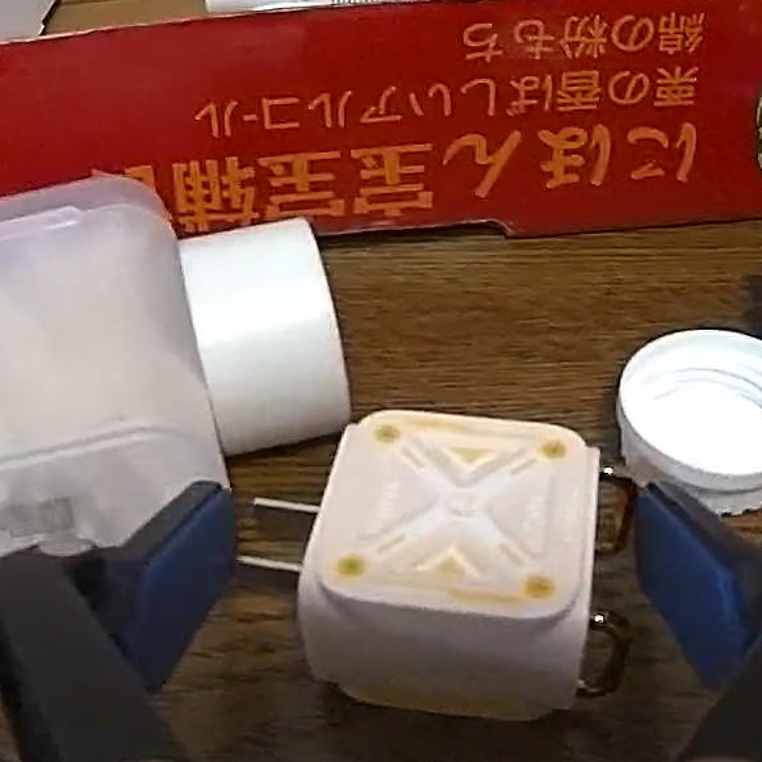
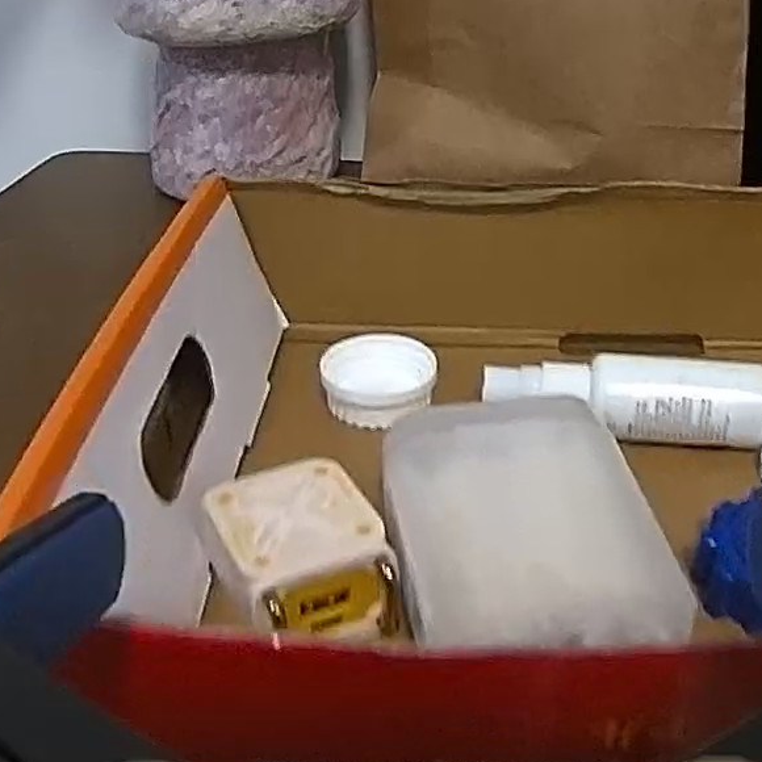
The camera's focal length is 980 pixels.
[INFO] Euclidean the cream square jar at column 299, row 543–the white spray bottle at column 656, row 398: 13.6 centimetres.
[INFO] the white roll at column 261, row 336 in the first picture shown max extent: 4.2 centimetres.
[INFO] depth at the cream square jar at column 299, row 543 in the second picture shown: 23.6 centimetres.
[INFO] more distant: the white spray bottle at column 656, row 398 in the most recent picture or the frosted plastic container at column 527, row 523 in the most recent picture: The white spray bottle.
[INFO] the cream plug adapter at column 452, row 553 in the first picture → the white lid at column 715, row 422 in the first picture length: 6.9 centimetres.
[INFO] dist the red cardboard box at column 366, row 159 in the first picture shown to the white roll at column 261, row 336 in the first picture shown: 7.7 centimetres.
